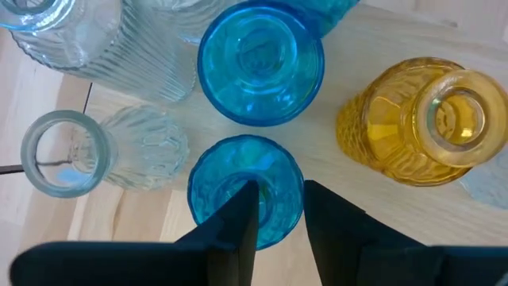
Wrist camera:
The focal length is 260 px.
Input: From the wrist cam's point of view, where is the amber vase relative to the gripper's aim, horizontally and vertically?
Output: right by 6.8 centimetres; up by 2.3 centimetres
Input: Estimate how much forward motion is left before the fingertips come level with the amber vase.
Output: 1.9 centimetres
